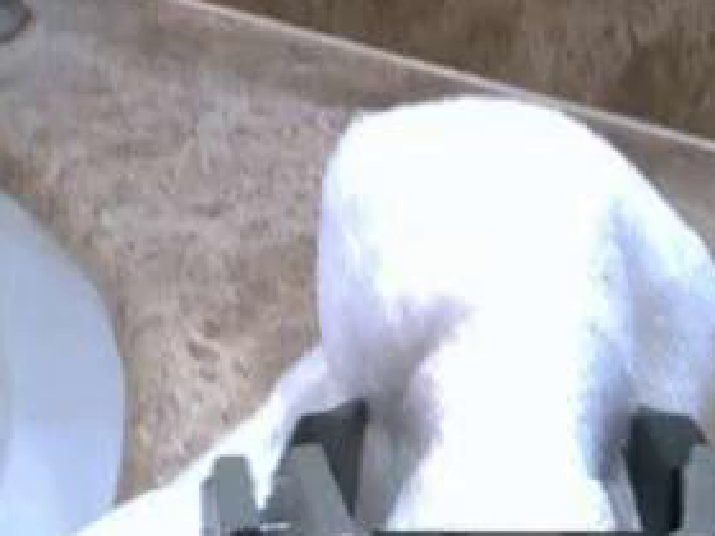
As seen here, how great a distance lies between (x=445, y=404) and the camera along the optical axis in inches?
6.78

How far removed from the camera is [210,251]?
0.960 feet

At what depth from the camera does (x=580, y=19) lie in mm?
356

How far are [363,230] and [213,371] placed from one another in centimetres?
7.4

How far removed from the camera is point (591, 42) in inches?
14.13

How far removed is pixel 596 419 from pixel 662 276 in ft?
0.173

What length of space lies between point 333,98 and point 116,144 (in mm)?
91

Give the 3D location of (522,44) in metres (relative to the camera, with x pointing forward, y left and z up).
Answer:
(0.369, -0.076, 0.078)

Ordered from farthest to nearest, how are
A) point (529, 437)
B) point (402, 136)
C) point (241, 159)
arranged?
point (241, 159) > point (402, 136) > point (529, 437)

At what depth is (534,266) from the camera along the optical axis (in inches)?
7.27

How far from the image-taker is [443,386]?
6.91 inches

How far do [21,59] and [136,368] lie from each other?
6.45 inches

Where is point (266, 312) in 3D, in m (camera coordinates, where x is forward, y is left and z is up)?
(0.273, 0.029, -0.010)

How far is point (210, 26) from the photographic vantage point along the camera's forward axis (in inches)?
15.59

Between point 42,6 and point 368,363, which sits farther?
point 42,6

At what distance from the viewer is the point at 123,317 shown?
0.271m

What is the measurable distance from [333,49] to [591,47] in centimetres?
12.1

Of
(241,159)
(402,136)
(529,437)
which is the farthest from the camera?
(241,159)

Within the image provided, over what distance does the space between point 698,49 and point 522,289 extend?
213 mm

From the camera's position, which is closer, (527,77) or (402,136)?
(402,136)

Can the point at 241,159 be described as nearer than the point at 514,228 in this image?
No

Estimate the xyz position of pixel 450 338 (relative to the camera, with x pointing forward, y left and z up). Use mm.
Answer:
(182, -21, -11)

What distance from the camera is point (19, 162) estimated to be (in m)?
0.322
